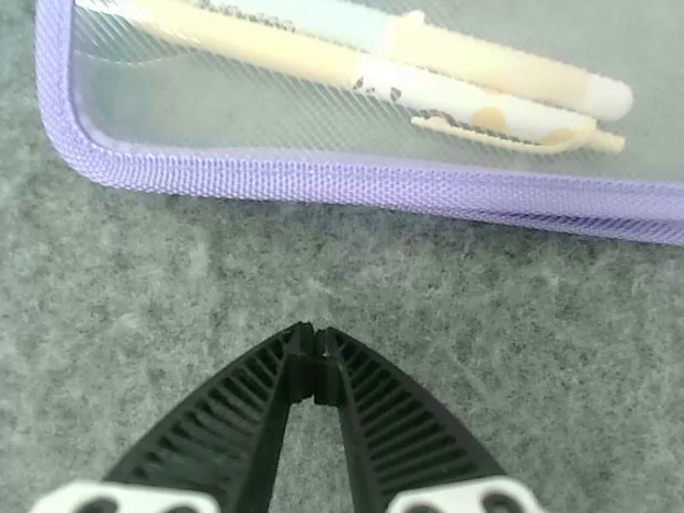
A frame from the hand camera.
camera to the spot at pixel (535, 13) distance pls
I need it in millimeters. No need to be exact.

The depth at the spot at pixel (535, 13) is 143 mm.

Find the depth of the spot at pixel (620, 190). I need it in millimeters. No need to be exact.

The spot at pixel (620, 190) has a depth from the camera of 134 mm.

what depth is the yellow pen at (323, 72) at
I need it in millimeters. No need to be exact.

The picture puts the yellow pen at (323, 72) at a depth of 142 mm.

Camera-to-spot at pixel (683, 180) range in millimeters? No need to be exact.

The spot at pixel (683, 180) lies at roughly 142 mm from the camera.

Between the yellow pen at (323, 72) and the spot at pixel (668, 161), how far is it in millimeters? No need to be exact.

Straight-line distance, the spot at pixel (668, 161) to the yellow pen at (323, 72): 101 mm.

